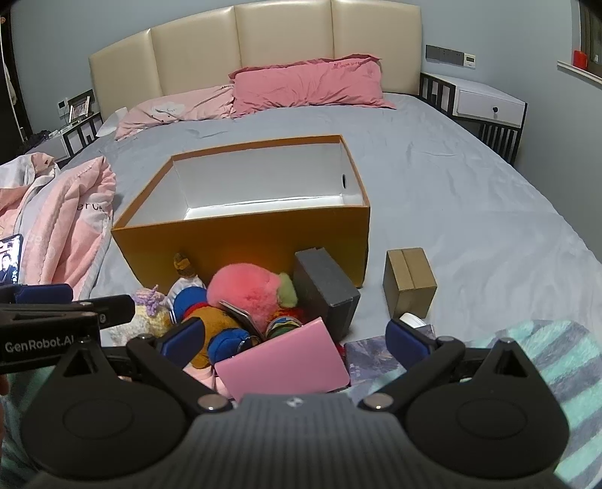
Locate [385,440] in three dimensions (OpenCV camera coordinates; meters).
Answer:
(0.018, 0.036, 0.043)

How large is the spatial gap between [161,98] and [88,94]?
953 mm

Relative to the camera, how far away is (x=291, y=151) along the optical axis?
43.6 centimetres

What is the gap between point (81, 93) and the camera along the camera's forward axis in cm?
148.9

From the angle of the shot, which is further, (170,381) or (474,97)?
(474,97)

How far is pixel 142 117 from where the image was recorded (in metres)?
1.263

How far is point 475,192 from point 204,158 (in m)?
0.558

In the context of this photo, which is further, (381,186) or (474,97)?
(474,97)

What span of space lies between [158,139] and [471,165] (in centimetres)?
113.8

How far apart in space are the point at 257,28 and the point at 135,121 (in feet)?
2.709

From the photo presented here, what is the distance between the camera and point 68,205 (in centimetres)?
36.8

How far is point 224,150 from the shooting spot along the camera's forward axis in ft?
1.427

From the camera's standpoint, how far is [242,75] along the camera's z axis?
3.851 ft

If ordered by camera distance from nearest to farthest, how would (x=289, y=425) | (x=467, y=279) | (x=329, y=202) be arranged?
(x=289, y=425)
(x=467, y=279)
(x=329, y=202)

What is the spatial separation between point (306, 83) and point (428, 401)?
1445mm

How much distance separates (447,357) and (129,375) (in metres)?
0.103

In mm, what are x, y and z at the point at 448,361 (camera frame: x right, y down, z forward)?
(47, 33, 71)

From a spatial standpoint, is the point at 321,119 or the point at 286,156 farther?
the point at 321,119

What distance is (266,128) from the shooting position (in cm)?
94.4

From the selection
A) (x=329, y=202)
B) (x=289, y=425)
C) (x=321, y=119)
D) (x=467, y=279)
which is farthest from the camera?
(x=321, y=119)

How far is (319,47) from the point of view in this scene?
4.063 feet

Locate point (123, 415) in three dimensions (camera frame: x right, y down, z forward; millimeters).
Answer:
(-36, 35, 45)

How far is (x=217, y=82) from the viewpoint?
1296mm
